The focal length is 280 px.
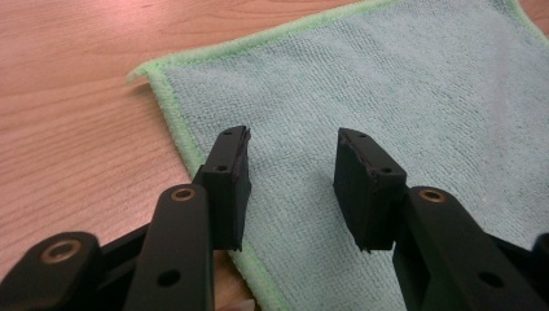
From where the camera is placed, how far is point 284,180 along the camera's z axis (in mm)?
103

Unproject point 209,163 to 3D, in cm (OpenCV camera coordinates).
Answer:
(-1.8, 0.2, 7.8)

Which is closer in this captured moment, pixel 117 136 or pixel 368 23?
pixel 117 136

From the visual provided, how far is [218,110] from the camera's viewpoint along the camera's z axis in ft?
0.354

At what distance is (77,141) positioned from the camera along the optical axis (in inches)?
4.03

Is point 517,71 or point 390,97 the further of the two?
point 517,71

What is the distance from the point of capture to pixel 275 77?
125 mm

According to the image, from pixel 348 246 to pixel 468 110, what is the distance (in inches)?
4.36

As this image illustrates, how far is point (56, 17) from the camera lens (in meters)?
0.124

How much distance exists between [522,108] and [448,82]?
4.9 cm

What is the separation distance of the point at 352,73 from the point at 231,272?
10.7 centimetres

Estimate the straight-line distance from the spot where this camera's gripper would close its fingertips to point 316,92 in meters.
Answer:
0.039

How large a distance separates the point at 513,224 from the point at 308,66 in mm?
114

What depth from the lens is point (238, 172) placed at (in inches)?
3.12

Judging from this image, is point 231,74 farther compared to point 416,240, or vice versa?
point 231,74

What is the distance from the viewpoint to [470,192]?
4.82 inches

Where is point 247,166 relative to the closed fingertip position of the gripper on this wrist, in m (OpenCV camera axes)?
(-0.019, -0.003, -0.017)

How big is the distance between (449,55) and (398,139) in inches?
3.38

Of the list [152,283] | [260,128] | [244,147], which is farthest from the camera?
[260,128]

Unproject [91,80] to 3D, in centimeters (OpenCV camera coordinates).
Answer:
(-7.5, -3.0, 11.4)

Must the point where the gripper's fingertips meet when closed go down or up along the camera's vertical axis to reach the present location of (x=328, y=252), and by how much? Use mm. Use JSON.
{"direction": "down", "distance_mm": 26}

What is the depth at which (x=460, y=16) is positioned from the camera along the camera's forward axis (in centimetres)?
19.0

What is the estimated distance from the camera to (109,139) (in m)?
0.105

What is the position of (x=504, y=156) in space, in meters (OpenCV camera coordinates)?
(0.116, 0.001, 0.139)

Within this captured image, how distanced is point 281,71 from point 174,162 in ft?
0.203

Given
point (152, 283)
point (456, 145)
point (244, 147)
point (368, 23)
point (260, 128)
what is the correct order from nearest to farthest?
point (152, 283) < point (244, 147) < point (260, 128) < point (456, 145) < point (368, 23)

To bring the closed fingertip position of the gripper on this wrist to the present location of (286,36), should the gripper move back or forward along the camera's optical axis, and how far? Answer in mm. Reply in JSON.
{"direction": "forward", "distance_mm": 26}
